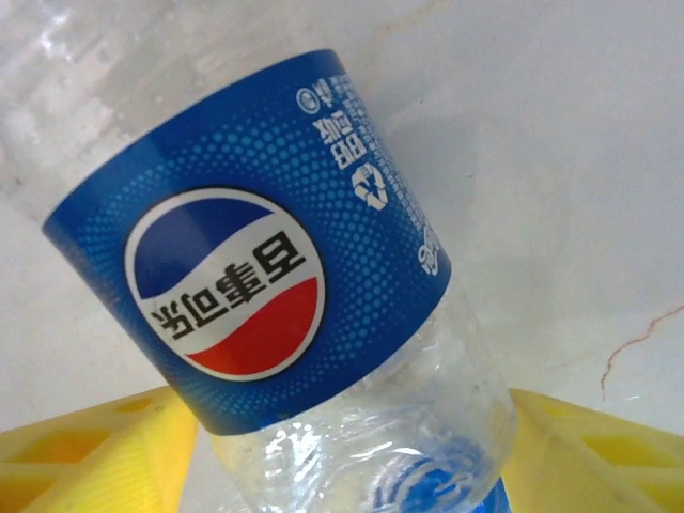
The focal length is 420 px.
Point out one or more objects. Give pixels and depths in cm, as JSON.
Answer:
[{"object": "blue label", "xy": [278, 299], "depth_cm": 6.4}]

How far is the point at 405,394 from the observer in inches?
2.75

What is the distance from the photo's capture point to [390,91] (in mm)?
104

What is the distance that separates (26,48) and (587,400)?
178mm

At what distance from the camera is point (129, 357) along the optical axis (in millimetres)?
132

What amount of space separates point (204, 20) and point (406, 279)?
84 mm

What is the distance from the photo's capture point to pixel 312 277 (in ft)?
0.210

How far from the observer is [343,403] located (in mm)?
68

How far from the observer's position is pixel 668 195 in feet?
0.319

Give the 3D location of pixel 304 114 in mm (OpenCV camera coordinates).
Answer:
(-5, -21, 63)

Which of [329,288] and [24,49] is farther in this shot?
[24,49]

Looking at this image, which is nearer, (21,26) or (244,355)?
(244,355)

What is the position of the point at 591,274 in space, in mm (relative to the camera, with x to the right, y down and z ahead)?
(62, 4, 103)

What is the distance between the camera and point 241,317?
0.064 meters

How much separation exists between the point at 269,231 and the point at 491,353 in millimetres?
77

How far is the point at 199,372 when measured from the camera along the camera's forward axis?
0.227ft

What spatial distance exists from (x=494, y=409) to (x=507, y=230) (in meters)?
0.046

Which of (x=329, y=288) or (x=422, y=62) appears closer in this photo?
(x=329, y=288)
